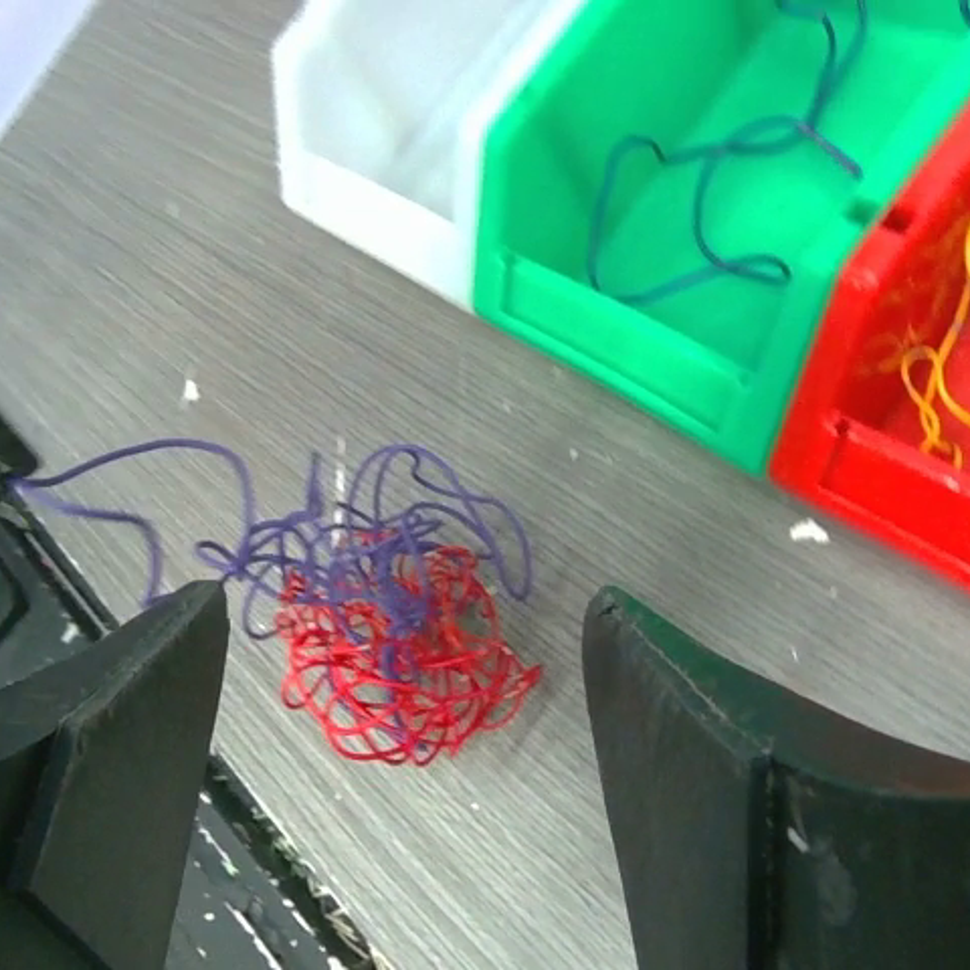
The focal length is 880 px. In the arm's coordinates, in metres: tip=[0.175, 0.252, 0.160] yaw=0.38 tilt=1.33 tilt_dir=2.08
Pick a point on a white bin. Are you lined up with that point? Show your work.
White bin: at (399, 71)
Spot straight below the gripper: (631, 730)
Gap right in the picture ≈ -0.060 m
Gap up in the picture ≈ 0.277 m
Picture right, in the arm's axes = (cos(yaw), sin(yaw)) = (cos(0.38), sin(0.38)) = (0.929, 0.371)
Picture up, in the arm's axes = (-sin(yaw), cos(yaw)) = (-0.371, 0.929)
Move = gap right · picture right + gap up · picture up = -0.060 · (0.929, 0.371) + 0.277 · (-0.371, 0.929) = (-0.159, 0.235) m
Target = tip + move = (0.175, 0.252) + (-0.159, 0.235) = (0.016, 0.487) m
Length of the move = √((-0.159)² + 0.235²) = 0.284 m
Lined up (within 0.02 m)? 0.284 ≥ 0.02, so no
